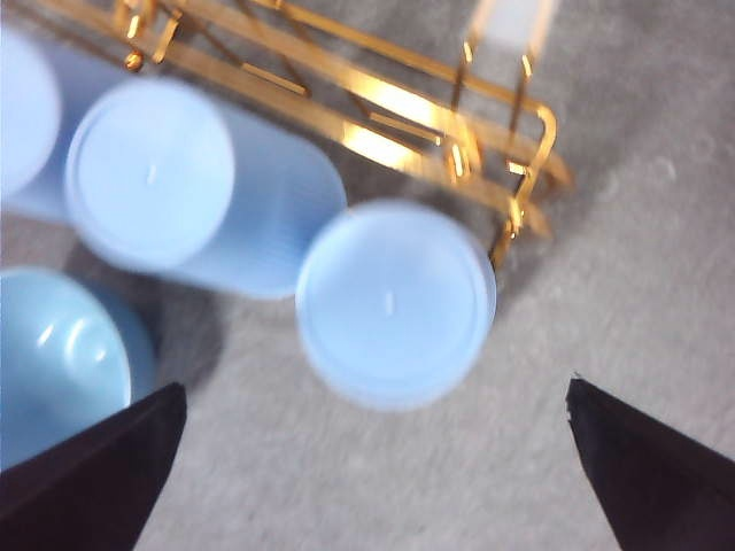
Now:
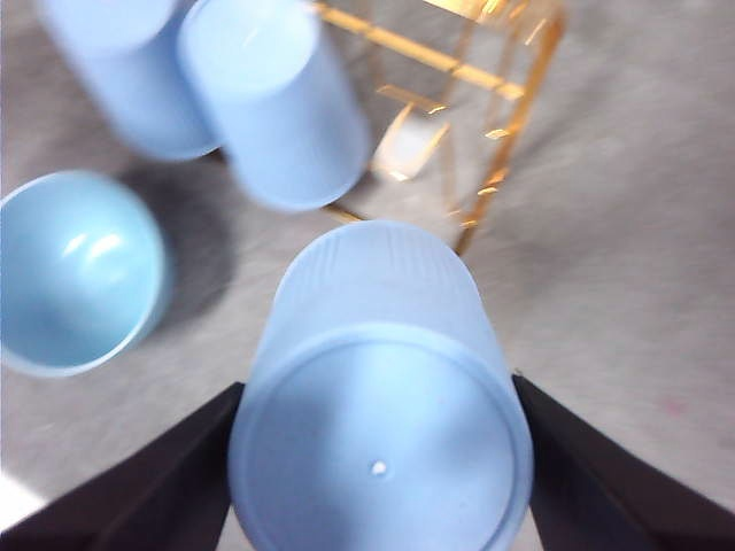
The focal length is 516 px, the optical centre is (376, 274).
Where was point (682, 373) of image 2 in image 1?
out of view
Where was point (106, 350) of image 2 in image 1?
hidden
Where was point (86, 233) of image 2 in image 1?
[58, 318]
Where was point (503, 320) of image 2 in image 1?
[529, 392]
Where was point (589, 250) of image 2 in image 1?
[634, 305]
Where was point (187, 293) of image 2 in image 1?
[176, 368]
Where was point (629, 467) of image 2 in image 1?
on the gripper
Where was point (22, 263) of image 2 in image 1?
out of view
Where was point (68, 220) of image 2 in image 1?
[35, 310]
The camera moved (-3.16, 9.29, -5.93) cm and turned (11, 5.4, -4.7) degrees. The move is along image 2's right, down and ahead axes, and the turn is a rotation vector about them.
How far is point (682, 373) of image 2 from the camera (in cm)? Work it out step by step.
Same point in image 1: out of view, so can't triangulate
Depth by eye ≈ 31.5 cm
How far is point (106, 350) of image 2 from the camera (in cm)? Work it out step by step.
Same point in image 1: hidden, so can't triangulate
Depth by eye ≈ 32.5 cm
